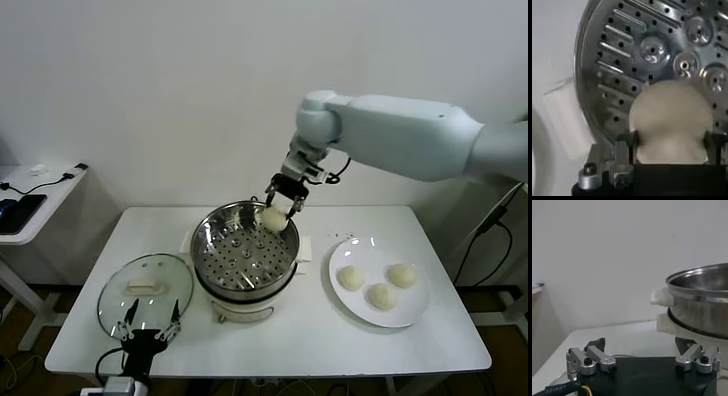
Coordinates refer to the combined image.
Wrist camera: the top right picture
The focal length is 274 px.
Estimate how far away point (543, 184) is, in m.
0.479
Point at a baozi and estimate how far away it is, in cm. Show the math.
Pixel: (670, 119)
Opposite edges: (630, 122), (713, 122)
Size in pixels = 713 - 630 = 83 px
Real size ~ 7.3 cm
Depth = focal length * real size / size in pixels = 274 * 7.3 / 83 = 24.1 cm
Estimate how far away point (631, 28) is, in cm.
35.4
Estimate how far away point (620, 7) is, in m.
0.350
